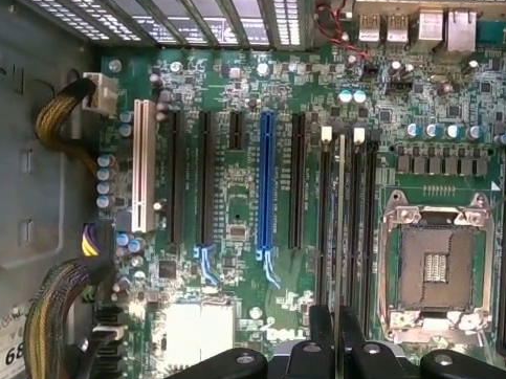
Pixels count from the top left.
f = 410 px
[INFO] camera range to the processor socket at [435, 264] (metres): 0.278
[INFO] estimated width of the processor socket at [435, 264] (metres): 0.077
